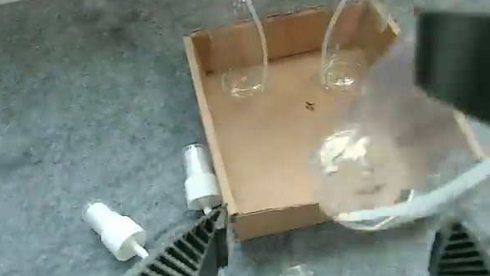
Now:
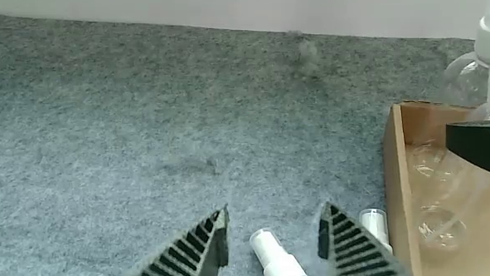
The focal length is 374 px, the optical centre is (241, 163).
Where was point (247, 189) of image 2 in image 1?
[74, 168]
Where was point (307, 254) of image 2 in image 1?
[146, 209]
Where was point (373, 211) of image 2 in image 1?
[193, 147]
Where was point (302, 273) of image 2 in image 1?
[139, 229]
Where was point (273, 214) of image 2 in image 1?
[105, 183]
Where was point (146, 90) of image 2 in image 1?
out of view
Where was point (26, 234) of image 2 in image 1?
out of view
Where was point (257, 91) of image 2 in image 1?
[62, 62]
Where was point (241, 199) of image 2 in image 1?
[70, 179]
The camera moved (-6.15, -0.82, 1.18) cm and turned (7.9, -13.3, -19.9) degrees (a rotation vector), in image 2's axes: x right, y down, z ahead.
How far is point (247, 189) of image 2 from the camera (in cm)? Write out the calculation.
In image 1: (74, 168)
Lens distortion: small
With the camera's turn undone = (74, 168) rotated by (-7.9, 13.3, 19.9) degrees = (167, 178)
Parallax in x = 167 - 247 = -80 px
Pixels from centre = 167 - 241 = -74 px
Depth = (focal length * move right - pixels from centre * move ahead) / parallax = (374 * (-6.15) - (-74) * 1.18) / (-80) = (-2300.1 - (-87.32)) / (-80) = -2212.78 / (-80) = 27.7 cm
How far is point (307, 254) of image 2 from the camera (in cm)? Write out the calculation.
In image 1: (146, 209)
Lens distortion: small
With the camera's turn undone = (146, 209) rotated by (-7.9, 13.3, 19.9) degrees = (214, 239)
Parallax in x = 214 - 307 = -93 px
Pixels from centre = 214 - 241 = -27 px
Depth = (focal length * move right - pixels from centre * move ahead) / parallax = (374 * (-6.15) - (-27) * 1.18) / (-93) = (-2300.1 - (-31.86)) / (-93) = -2268.24 / (-93) = 24.4 cm
